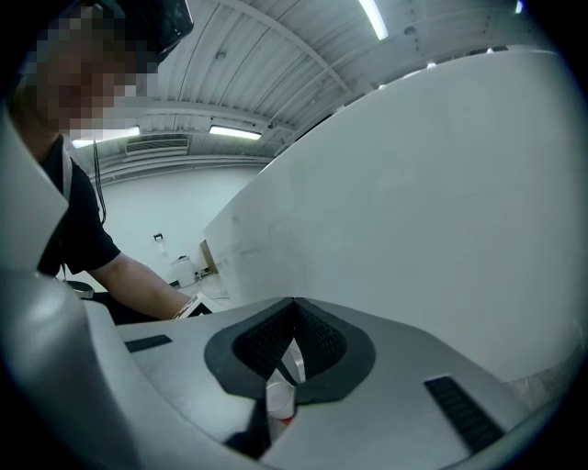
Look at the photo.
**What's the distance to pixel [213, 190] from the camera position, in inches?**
about 128.0 in

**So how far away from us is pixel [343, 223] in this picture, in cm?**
about 20.7 cm

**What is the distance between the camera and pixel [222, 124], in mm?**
about 2414 mm

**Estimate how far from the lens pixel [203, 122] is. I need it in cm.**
about 211.0 cm

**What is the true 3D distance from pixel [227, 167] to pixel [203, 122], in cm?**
about 153.9 cm

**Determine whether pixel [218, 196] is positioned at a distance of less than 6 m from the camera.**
yep

